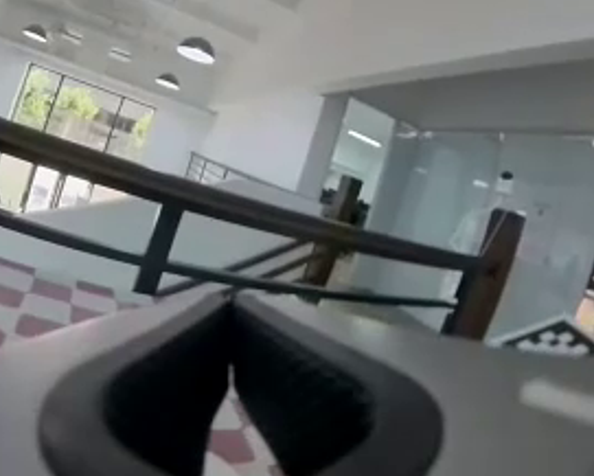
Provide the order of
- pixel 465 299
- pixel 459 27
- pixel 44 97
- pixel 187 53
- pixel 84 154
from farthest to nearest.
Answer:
pixel 44 97 > pixel 187 53 > pixel 459 27 > pixel 465 299 > pixel 84 154

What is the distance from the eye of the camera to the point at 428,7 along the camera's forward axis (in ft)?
6.87

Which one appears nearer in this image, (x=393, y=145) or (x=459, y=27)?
(x=459, y=27)

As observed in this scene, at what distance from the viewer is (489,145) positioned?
3844 mm

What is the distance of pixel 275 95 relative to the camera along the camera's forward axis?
4262 mm

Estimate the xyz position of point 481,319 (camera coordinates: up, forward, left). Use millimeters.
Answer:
(-467, 1809, -983)

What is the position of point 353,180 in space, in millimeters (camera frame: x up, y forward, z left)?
(467, 2842, -490)

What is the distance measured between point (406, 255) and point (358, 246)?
0.26 m

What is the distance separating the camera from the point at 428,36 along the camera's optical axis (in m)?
2.11

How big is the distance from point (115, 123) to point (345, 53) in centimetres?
364.3

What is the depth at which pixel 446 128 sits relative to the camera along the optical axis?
4.17 m

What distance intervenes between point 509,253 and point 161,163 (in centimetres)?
464.6

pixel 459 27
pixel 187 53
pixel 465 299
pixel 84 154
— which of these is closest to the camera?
pixel 84 154

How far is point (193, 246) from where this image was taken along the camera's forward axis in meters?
2.30

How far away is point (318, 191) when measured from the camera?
158.28 inches

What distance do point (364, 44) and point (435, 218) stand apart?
252.0 centimetres

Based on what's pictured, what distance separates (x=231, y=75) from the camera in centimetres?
504.2

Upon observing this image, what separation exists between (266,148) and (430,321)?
9.815 feet

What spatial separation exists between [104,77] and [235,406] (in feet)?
17.48

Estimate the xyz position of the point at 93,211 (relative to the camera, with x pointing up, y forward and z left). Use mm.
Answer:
(106, 1850, 1265)

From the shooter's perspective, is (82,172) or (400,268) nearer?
(82,172)

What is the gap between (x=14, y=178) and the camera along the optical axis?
13.911 ft

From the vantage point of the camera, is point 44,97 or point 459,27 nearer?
point 459,27
